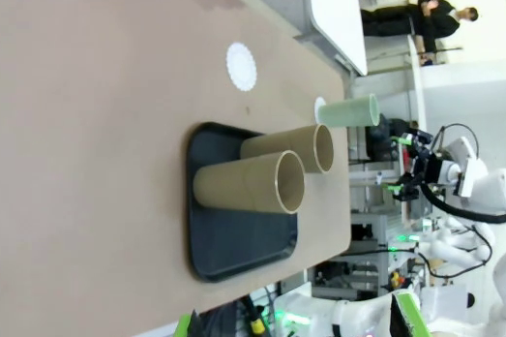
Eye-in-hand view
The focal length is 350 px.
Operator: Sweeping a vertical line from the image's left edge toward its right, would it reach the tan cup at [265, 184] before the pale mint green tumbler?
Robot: Yes
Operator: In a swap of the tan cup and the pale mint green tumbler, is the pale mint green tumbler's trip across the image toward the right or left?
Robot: Left
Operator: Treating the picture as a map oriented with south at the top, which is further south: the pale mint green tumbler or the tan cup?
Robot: The pale mint green tumbler
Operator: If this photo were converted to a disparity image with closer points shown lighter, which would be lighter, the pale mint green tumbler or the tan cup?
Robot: The tan cup
